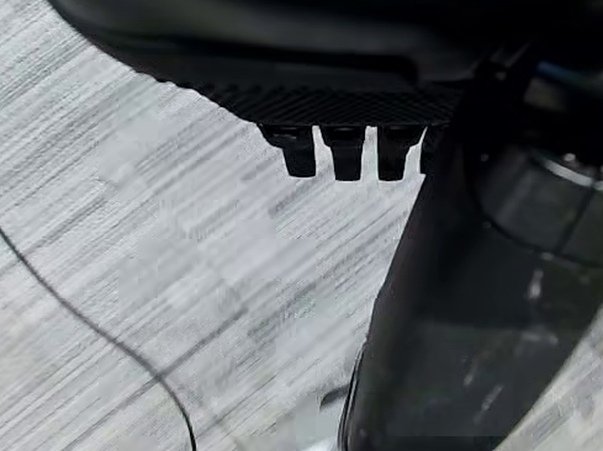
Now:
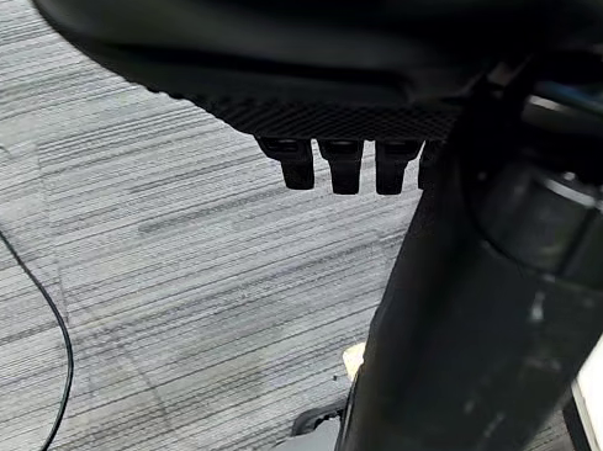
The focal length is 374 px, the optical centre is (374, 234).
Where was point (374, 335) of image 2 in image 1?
on the gripper
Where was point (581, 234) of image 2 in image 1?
on the gripper
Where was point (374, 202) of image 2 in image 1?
hidden
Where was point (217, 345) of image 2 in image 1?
[378, 289]
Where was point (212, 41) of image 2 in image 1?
on the gripper
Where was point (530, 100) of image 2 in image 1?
on the gripper
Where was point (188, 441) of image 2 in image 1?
hidden
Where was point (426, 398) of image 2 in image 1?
on the gripper
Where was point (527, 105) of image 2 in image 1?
on the gripper
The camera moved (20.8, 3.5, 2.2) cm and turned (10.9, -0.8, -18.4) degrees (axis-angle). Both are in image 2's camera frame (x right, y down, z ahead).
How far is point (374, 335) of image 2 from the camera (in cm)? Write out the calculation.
In image 1: it moves with the camera, so can't triangulate
Estimated depth ≈ 7.9 cm
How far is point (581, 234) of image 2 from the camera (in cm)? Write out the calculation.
In image 1: it moves with the camera, so can't triangulate
Estimated depth ≈ 4.6 cm
